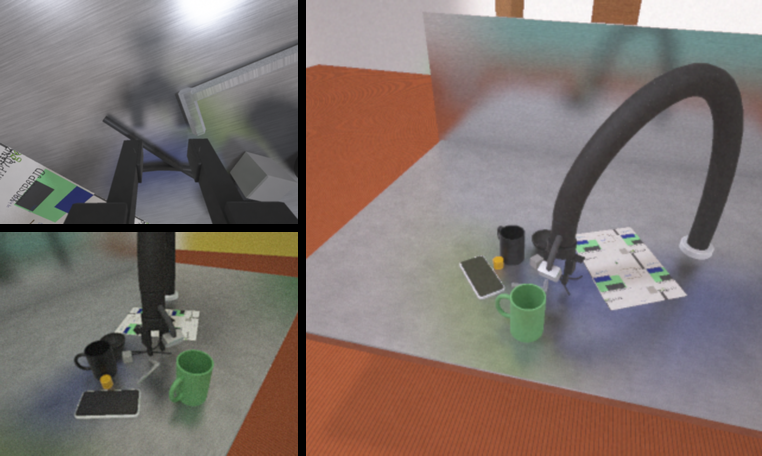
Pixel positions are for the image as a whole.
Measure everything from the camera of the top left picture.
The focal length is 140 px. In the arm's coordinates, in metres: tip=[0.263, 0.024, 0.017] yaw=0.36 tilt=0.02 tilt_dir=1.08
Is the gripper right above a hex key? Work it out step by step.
Hex key: pixel (230, 81)
Where the gripper would land: (162, 132)
Gap right in the picture ≈ 0.040 m
Gap up in the picture ≈ 0.041 m
Picture right, in the arm's axes = (cos(yaw), sin(yaw)) = (cos(0.36), sin(0.36)) = (0.936, 0.352)
Picture up, in the arm's axes = (-sin(yaw), cos(yaw)) = (-0.352, 0.936)
Move = gap right × picture right + gap up × picture up = 0.040 × (0.936, 0.352) + 0.041 × (-0.352, 0.936) = (0.023, 0.052) m
New position = tip + move = (0.263, 0.024) + (0.023, 0.052) = (0.286, 0.076) m
Distance to move = √(0.023² + 0.052²) = 0.057 m
Lined up (within 0.02 m)? 0.057 ≥ 0.02, so no
